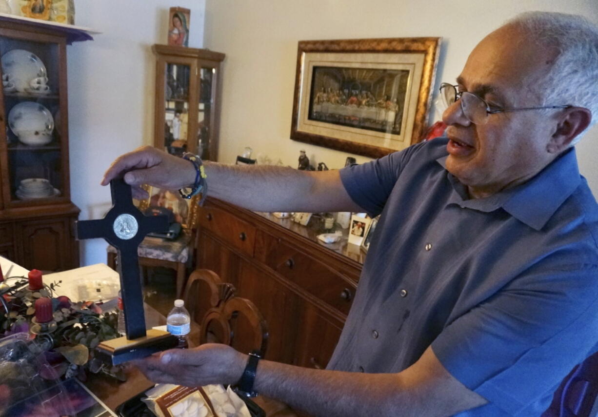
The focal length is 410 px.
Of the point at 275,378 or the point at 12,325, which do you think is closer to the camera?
the point at 275,378

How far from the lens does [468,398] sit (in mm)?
732

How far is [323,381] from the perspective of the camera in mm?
801

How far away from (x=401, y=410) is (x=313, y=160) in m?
1.92

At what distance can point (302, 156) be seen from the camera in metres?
2.45

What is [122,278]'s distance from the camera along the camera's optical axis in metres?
0.83

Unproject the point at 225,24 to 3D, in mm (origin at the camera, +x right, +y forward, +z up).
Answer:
(-565, 3148, 1415)

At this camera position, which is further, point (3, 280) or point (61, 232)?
point (61, 232)

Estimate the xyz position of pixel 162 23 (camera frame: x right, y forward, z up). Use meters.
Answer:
(-1.06, 3.17, 1.43)

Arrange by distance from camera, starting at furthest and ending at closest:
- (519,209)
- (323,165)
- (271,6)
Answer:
(271,6) → (323,165) → (519,209)

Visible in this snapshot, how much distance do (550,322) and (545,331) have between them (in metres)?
0.02

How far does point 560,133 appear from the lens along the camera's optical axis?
0.80 meters

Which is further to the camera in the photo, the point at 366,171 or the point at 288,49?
the point at 288,49

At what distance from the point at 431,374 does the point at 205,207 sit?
2115mm

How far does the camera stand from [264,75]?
2.87 meters

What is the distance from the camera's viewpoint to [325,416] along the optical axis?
792mm

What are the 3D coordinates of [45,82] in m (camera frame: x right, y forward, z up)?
(-1.62, 2.61, 0.80)

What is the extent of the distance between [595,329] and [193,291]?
4.07ft

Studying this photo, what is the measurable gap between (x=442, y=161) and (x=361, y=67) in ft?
4.37

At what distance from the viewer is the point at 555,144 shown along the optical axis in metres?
0.81

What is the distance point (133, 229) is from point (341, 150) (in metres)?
1.64

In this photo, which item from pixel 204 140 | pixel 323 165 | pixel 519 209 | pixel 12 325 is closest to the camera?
pixel 519 209

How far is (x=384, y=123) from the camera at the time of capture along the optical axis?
2.10 m
